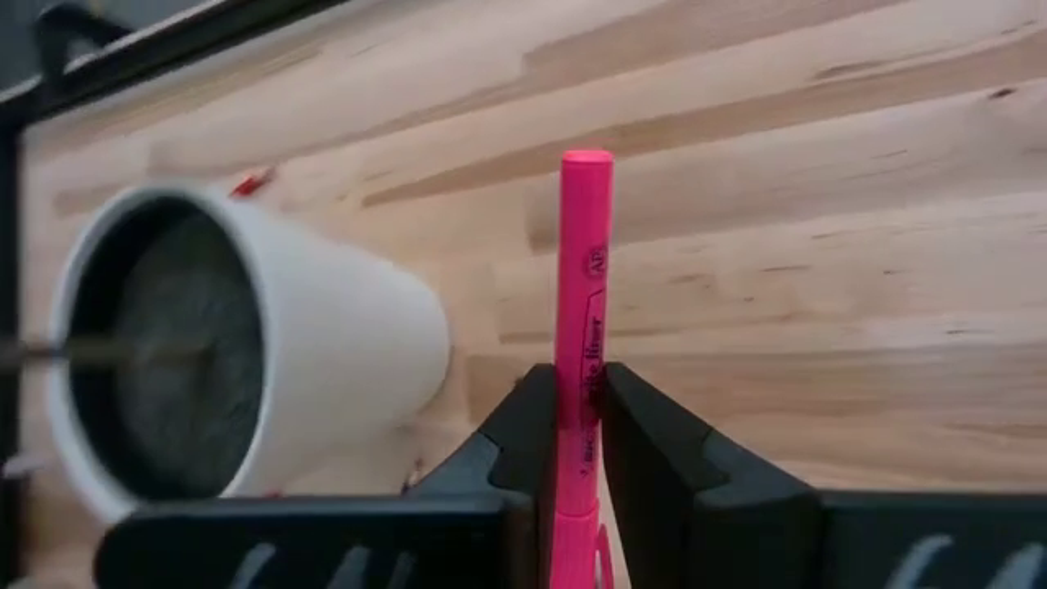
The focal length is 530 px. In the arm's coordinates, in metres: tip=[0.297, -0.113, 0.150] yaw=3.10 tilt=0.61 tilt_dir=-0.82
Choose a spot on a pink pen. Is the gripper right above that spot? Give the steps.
Pink pen: at (584, 329)
Going straight down, the gripper lands at: (704, 351)
Gap right in the picture ≈ 0.003 m
Gap up in the picture ≈ 0.011 m
Picture right, in the arm's axes = (cos(yaw), sin(yaw)) = (cos(3.10), sin(3.10)) = (-0.999, 0.042)
Picture up, in the arm's axes = (-sin(yaw), cos(yaw)) = (-0.042, -0.999)
Move = gap right · picture right + gap up · picture up = 0.003 · (-0.999, 0.042) + 0.011 · (-0.042, -0.999) = (-0.003, -0.011) m
Target = tip + move = (0.297, -0.113) + (-0.003, -0.011) = (0.294, -0.124) m
Length of the move = √((-0.003)² + (-0.011)²) = 0.011 m
Lined up (within 0.02 m)? 0.011 < 0.02, so yes
